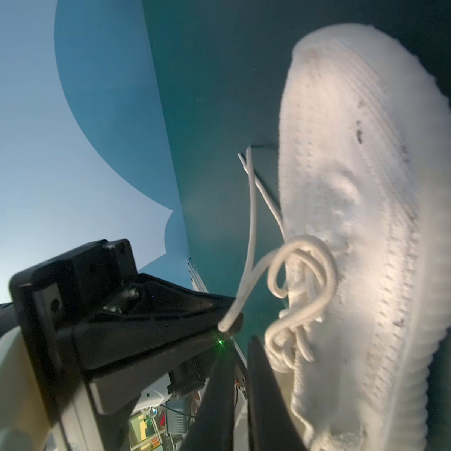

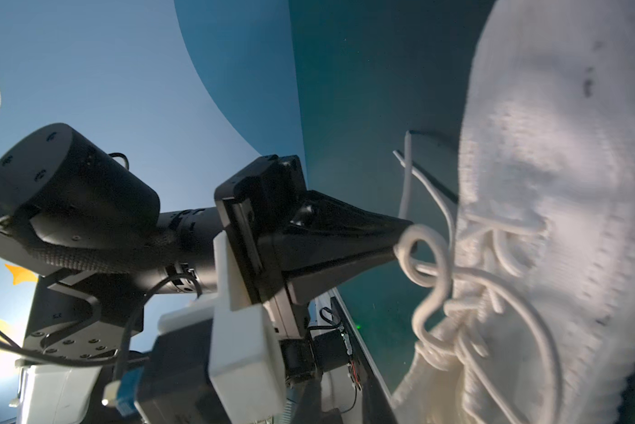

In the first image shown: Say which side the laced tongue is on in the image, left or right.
right
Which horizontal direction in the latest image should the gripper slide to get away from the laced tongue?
left
